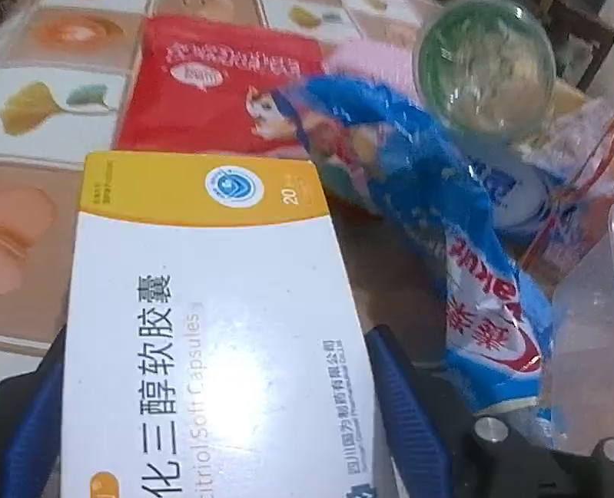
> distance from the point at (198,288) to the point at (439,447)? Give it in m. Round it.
0.07
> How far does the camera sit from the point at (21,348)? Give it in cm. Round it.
15
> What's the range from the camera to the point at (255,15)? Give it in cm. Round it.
39
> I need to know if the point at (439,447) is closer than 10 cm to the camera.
Yes.
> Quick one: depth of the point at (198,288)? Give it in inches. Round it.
5
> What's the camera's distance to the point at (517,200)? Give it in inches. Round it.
10
